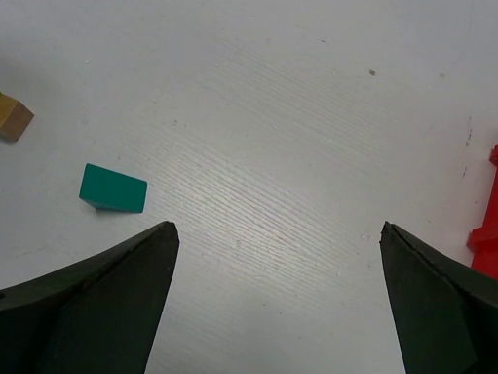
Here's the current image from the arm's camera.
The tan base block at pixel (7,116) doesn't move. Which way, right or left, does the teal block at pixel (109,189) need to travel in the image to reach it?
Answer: left
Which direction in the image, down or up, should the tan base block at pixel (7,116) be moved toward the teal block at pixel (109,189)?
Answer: down
